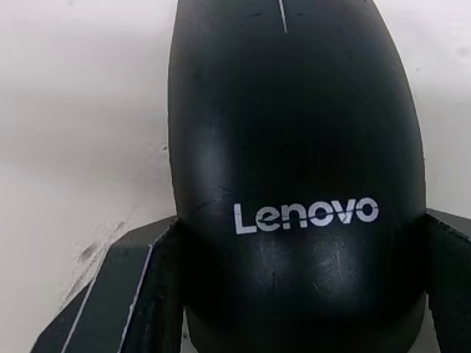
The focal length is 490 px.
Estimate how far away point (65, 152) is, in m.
0.125
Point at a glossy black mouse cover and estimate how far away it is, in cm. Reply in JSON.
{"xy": [294, 134], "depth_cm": 8.9}
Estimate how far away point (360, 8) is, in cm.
11.5
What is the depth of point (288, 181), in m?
0.086
